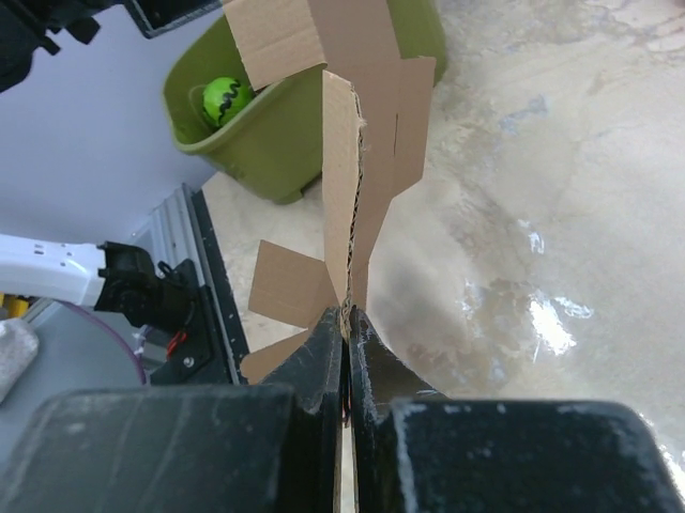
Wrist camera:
Is it pixel (87, 374) or pixel (306, 160) that's closer to the camera?
(A) pixel (306, 160)
(B) pixel (87, 374)
(A) pixel (306, 160)

Which one is more in the foreground, pixel (153, 91) or pixel (152, 189)?
(A) pixel (152, 189)
(B) pixel (153, 91)
(B) pixel (153, 91)

the depth at pixel (207, 99)?
(A) 30.7 cm
(B) 63.5 cm
(C) 131.5 cm
(B) 63.5 cm

By how much does the camera's distance to pixel (61, 195) exceed its distance to pixel (158, 332)?
(A) 6.7 cm
(B) 12.8 cm
(B) 12.8 cm

Please estimate how far pixel (61, 195) lies from pixel (152, 189).
(A) 48.9 cm
(B) 14.7 cm
(C) 26.8 cm
(D) 89.3 cm
(B) 14.7 cm

